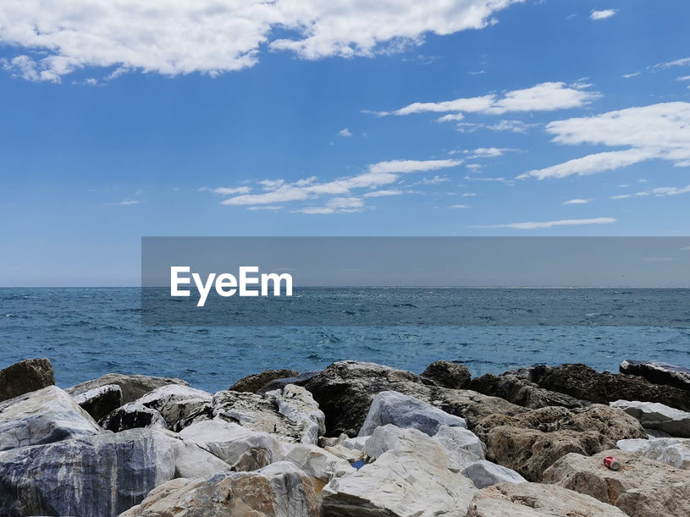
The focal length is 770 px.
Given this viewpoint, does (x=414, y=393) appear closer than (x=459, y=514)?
No

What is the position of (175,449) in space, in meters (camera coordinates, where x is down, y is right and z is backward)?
(1.25, -1.11, -4.94)

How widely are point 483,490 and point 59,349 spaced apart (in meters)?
21.8

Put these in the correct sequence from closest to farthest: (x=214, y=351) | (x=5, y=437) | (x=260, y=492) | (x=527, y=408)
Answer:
(x=260, y=492) → (x=5, y=437) → (x=527, y=408) → (x=214, y=351)

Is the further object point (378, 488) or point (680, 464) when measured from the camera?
point (680, 464)

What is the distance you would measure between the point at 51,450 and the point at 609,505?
3.13m

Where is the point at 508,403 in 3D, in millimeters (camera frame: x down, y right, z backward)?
(1629, 1823, -8668)

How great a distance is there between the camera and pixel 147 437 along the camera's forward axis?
4733 millimetres

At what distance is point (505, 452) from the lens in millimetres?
6411

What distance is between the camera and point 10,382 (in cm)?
788

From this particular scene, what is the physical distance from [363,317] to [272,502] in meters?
42.2

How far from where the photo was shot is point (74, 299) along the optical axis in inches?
2786

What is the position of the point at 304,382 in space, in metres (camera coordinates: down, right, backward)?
(1.61, -0.53, -9.81)

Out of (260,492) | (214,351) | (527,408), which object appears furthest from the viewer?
(214,351)

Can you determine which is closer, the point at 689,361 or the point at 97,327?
the point at 689,361

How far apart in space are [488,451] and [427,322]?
35.3 m

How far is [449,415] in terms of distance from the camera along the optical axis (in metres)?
7.41

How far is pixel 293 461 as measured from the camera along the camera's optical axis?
5126mm

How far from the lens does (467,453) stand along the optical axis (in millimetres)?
6143

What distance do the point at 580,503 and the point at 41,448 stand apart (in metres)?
3.03

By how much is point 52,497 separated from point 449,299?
7285cm

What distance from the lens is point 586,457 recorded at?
506 cm

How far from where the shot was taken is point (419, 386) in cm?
925
